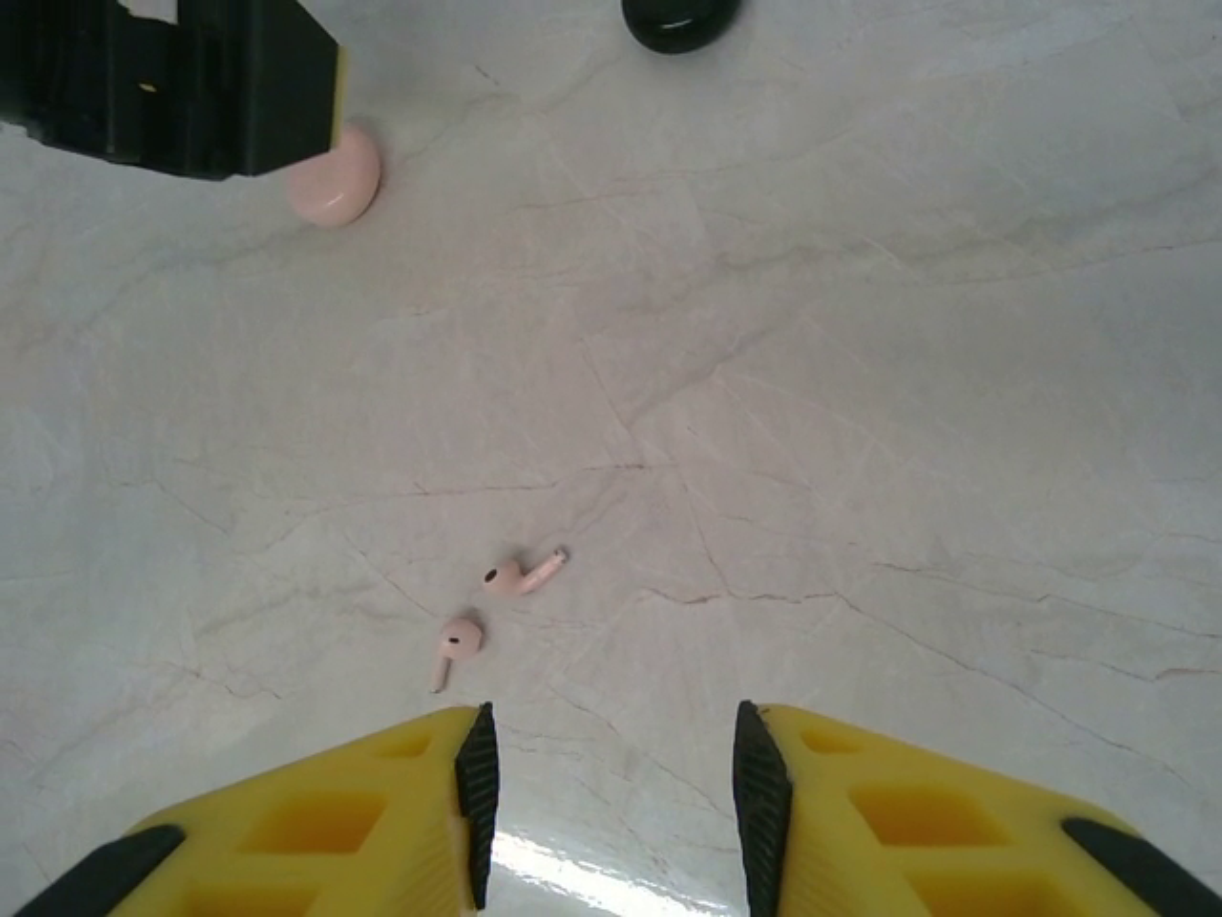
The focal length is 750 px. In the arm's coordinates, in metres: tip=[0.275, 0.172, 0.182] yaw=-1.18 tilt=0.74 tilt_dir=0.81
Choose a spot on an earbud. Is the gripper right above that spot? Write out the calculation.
Earbud: at (503, 581)
Spot straight below the gripper: (793, 663)
Offset right in the image ≈ -0.104 m
Offset up in the image ≈ 0.030 m
Image right, in the arm's axes = (cos(yaw), sin(yaw)) = (cos(-1.18), sin(-1.18)) = (0.381, -0.925)
Image up, in the arm's axes = (-sin(yaw), cos(yaw)) = (0.925, 0.381)
Move = offset right * image right + offset up * image up = -0.104 * (0.381, -0.925) + 0.030 * (0.925, 0.381) = (-0.012, 0.108) m
Goal = tip + move = (0.275, 0.172) + (-0.012, 0.108) = (0.263, 0.280) m
Length of the move = sqrt((-0.012)^2 + 0.108^2) = 0.109 m
Lined up (within 0.02 m)? 0.109 >= 0.02, so no
